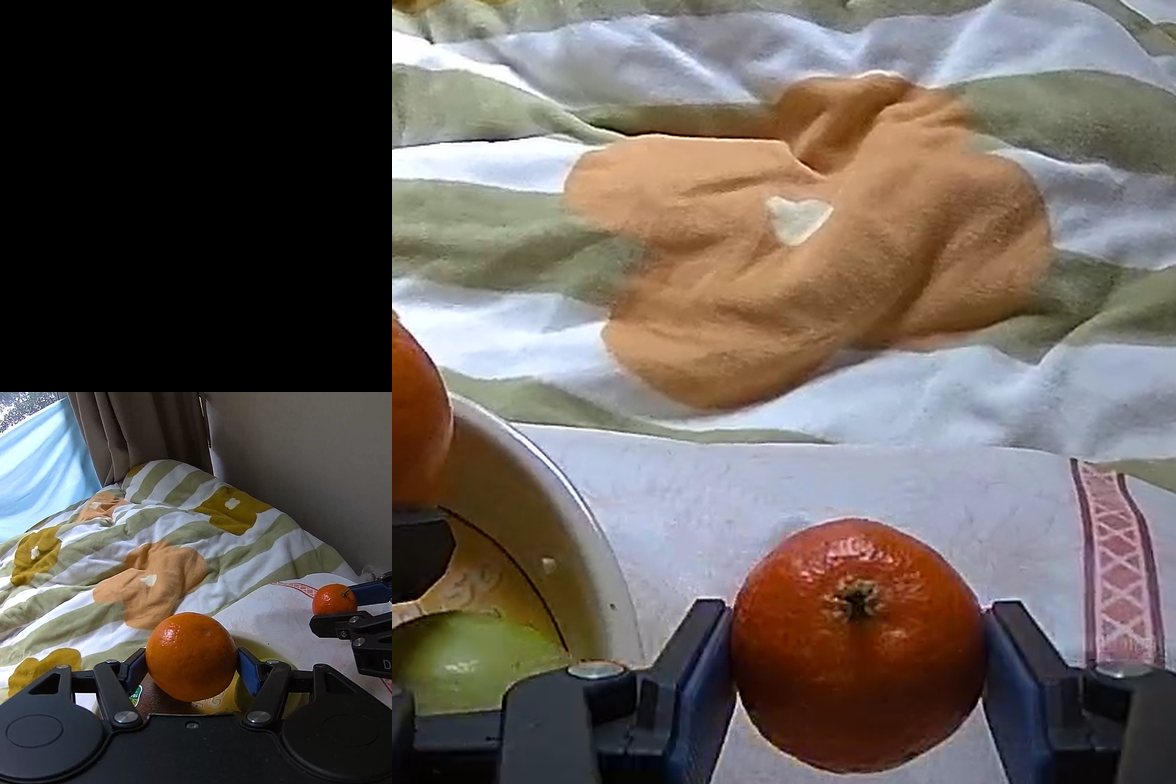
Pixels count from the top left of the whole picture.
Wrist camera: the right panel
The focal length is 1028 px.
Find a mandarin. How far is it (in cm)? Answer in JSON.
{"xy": [858, 644], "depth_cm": 12.5}
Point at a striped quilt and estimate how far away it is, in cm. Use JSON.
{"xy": [836, 117], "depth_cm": 63.4}
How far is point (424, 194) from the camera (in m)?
0.604
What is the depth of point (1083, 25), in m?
0.626
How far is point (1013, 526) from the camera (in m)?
0.252
